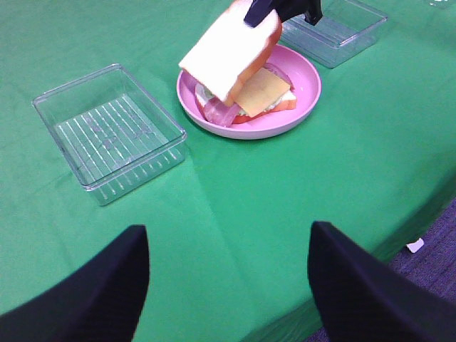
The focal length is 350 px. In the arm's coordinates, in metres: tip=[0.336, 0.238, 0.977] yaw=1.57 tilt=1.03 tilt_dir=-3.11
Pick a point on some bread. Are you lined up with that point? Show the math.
Bread: at (231, 51)
Spot straight below the gripper: below the picture
Gap right in the picture ≈ 0.002 m
Gap up in the picture ≈ 0.321 m
Picture right, in the arm's axes = (cos(yaw), sin(yaw)) = (cos(1.57), sin(1.57)) = (0.001, 1.000)
Picture up, in the arm's axes = (-sin(yaw), cos(yaw)) = (-1.000, 0.001)
Move = gap right * picture right + gap up * picture up = 0.002 * (0.001, 1.000) + 0.321 * (-1.000, 0.001) = (-0.321, 0.002) m
New position = tip + move = (0.336, 0.238) + (-0.321, 0.002) = (0.015, 0.240) m
Distance to move = sqrt((-0.321)^2 + 0.002^2) = 0.321 m
Lined up (within 0.02 m)? 0.321 >= 0.02, so no
